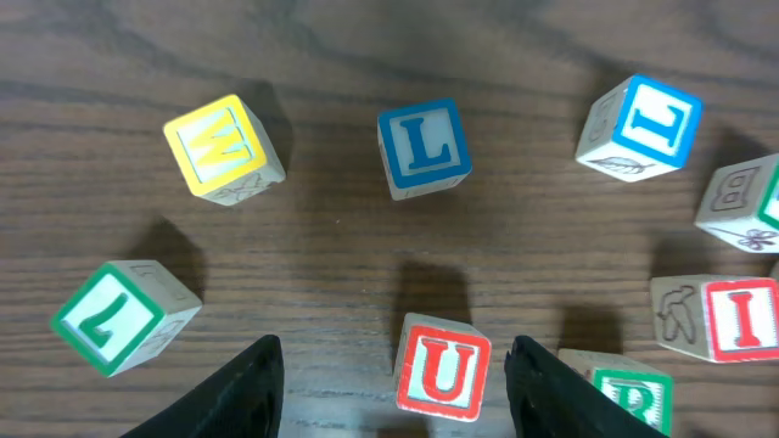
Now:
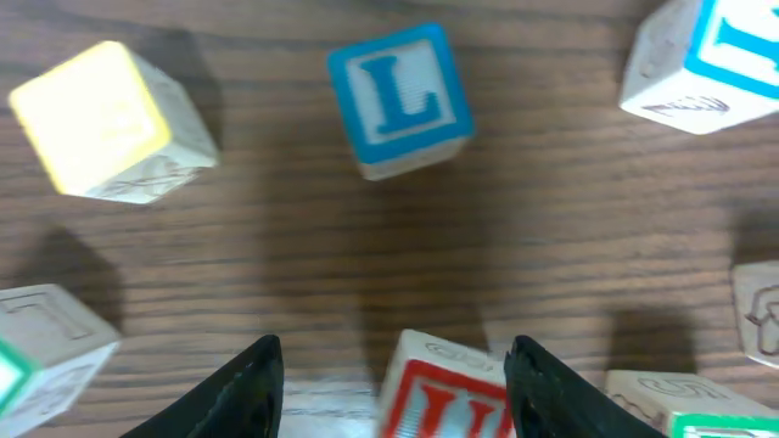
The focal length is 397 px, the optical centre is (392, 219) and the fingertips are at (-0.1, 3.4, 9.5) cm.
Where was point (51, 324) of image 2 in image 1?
[162, 287]
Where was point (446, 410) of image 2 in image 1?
[441, 356]
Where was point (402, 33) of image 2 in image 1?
[429, 102]
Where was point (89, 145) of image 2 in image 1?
[212, 163]
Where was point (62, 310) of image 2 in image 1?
[166, 279]
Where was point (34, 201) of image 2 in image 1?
[148, 199]
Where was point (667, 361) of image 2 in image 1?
[602, 344]
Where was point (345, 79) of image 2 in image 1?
[389, 131]
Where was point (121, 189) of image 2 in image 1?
[224, 194]
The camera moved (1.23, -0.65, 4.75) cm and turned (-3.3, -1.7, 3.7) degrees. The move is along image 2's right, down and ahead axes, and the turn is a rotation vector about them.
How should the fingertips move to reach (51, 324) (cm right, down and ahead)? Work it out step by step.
Match in image 1: (162, 287)
Lens distortion: small
Corrected for the turn = (162, 287) rotated by (3.3, 1.7, -3.7) degrees = (183, 277)
Shift in x = 183 - 51 = 132 px
Pixels from centre = 183 - 392 = -209 px
Depth = (focal length × move right - pixels from centre × move ahead) / shift = (397 × 1.23 - (-209) × 4.75) / 132 = (488.31 - (-992.75)) / 132 = 1481.06 / 132 = 11.2 cm
Right of the camera ≈ -9.8 cm
Down from the camera ≈ 3.0 cm
Offset = (right, down, depth) - fingertips = (-9.8, 3.0, 11.2) - (-0.1, 3.4, 9.5) = (-9.7, -0.4, 1.7) cm
Between the fingers? no
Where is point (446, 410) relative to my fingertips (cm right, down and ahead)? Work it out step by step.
Match in image 1: (441, 356)
Lens distortion: small
Corrected for the turn = (441, 356) rotated by (3.3, 1.7, -3.7) degrees = (460, 328)
Shift in y = 328 - 410 = -82 px
Pixels from centre = 328 - 219 = 109 px
Depth = (focal length × move down - pixels from centre × move ahead) / shift = (397 × (-0.65) - 109 × 4.75) / (-82) = (-258.05 - 517.75) / (-82) = -775.8 / (-82) = 9.5 cm
Right of the camera = (x - centre x) × depth / focal length = (446 - 392) × 9.5 / 397 = 1.3 cm
Down from the camera = (y - centre y) × depth / focal length = (410 - 219) × 9.5 / 397 = 4.6 cm
Offset = (right, down, depth) - fingertips = (1.3, 4.6, 9.5) - (-0.1, 3.4, 9.5) = (1.4, 1.2, 0.0) cm
Between the fingers? maybe
